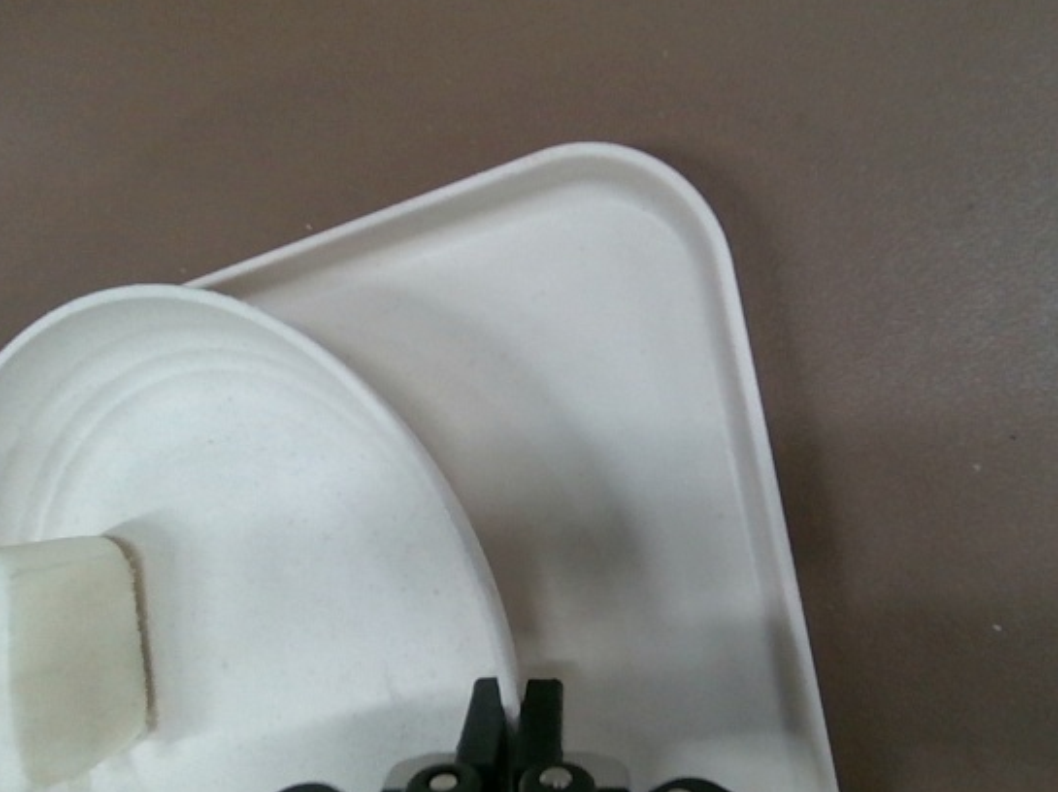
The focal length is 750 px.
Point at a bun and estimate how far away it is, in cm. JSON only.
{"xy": [49, 659], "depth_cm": 17.3}
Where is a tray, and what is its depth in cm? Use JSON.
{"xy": [602, 346], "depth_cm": 16.8}
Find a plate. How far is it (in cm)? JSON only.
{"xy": [290, 503], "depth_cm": 17.5}
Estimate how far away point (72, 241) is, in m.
0.231
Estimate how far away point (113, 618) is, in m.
0.186
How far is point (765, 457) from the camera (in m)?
0.151
